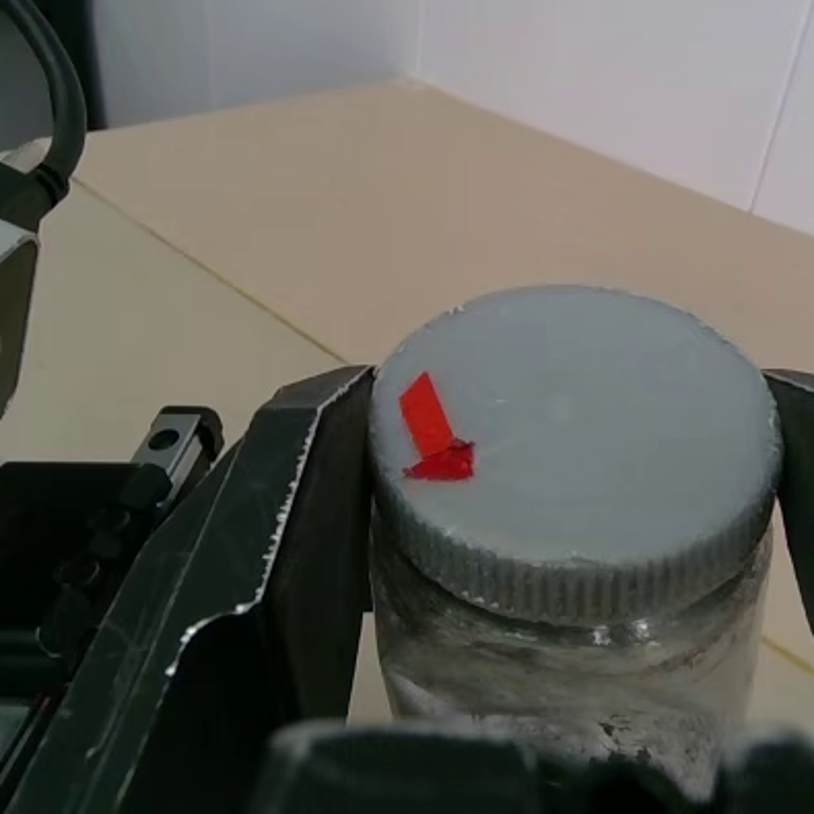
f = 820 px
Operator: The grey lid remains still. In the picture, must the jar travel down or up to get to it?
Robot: Up.
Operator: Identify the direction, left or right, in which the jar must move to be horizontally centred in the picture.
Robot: Left.
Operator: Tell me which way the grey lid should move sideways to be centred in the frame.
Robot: Left.
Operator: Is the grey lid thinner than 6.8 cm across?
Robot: Yep.
